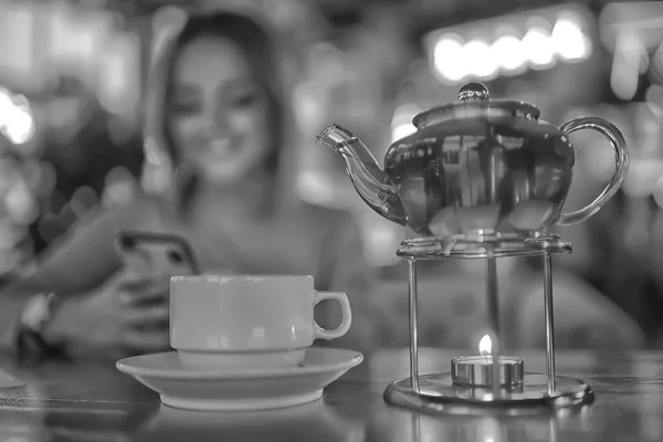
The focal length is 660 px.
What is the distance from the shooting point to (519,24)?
2.42m

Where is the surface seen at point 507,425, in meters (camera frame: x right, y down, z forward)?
(0.09, 0.11, 0.34)

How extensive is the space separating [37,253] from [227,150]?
0.79 m

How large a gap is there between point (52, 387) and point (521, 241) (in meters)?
0.37

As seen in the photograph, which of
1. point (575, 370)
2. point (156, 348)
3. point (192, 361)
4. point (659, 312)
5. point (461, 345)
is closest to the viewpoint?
point (192, 361)

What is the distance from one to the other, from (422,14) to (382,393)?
7.23 ft

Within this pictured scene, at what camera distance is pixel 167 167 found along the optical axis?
86.5 inches

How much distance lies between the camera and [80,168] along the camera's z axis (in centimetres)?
225

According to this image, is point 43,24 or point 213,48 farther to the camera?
point 43,24

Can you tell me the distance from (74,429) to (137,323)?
1.08 meters

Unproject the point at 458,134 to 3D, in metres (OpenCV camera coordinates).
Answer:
(0.08, -0.05, 0.41)

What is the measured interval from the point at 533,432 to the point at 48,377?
0.43 metres

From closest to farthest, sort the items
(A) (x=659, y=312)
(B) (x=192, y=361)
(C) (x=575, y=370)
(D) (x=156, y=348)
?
1. (B) (x=192, y=361)
2. (C) (x=575, y=370)
3. (D) (x=156, y=348)
4. (A) (x=659, y=312)

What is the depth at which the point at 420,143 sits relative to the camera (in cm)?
42

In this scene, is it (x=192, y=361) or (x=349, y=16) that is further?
(x=349, y=16)

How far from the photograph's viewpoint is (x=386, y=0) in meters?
2.41

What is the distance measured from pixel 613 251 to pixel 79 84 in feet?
6.43

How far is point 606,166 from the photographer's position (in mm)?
2338

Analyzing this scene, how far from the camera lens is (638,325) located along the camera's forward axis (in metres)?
2.20

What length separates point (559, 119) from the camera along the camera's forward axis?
2369 mm

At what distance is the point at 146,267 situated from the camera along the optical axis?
49.8 inches

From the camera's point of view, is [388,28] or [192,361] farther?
[388,28]

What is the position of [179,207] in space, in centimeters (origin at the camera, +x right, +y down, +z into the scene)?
(-48, -4, 210)
